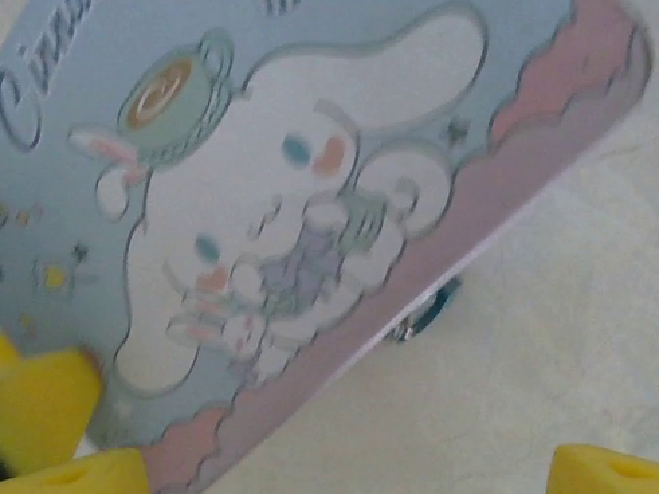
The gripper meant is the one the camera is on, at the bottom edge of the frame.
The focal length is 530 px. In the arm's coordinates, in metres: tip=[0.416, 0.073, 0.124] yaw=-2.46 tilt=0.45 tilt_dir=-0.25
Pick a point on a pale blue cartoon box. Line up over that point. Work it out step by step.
Pale blue cartoon box: pixel (318, 153)
Going straight down, the gripper lands at: (426, 338)
Error right in the image ≈ -0.013 m
Error up in the image ≈ 0.060 m
Image right, in the arm's axes = (cos(yaw), sin(yaw)) = (cos(-2.46), sin(-2.46)) = (-0.777, -0.630)
Image up, in the arm's axes = (-sin(yaw), cos(yaw)) = (0.630, -0.777)
Move = error right * image right + error up * image up = -0.013 * (-0.777, -0.630) + 0.060 * (0.630, -0.777) = (0.048, -0.038) m
Target = tip + move = (0.416, 0.073) + (0.048, -0.038) = (0.464, 0.035) m
Length of the move = sqrt(0.048^2 + (-0.038)^2) = 0.061 m
Already lined up (within 0.02 m)? 0.061 >= 0.02, so no
